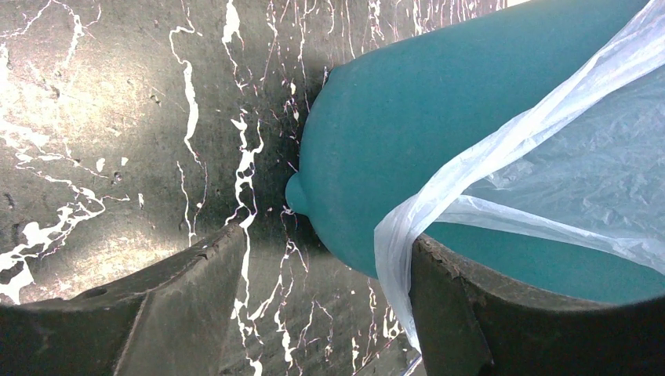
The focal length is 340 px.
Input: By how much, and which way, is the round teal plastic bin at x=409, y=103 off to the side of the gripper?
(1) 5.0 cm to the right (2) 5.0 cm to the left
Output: 1
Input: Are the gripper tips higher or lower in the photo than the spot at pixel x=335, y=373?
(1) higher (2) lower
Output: 1
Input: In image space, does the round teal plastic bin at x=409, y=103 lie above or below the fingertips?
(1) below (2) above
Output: 2
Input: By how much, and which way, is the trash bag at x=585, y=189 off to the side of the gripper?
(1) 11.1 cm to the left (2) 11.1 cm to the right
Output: 2
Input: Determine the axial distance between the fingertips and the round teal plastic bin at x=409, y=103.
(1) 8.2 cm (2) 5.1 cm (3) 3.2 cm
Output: 1
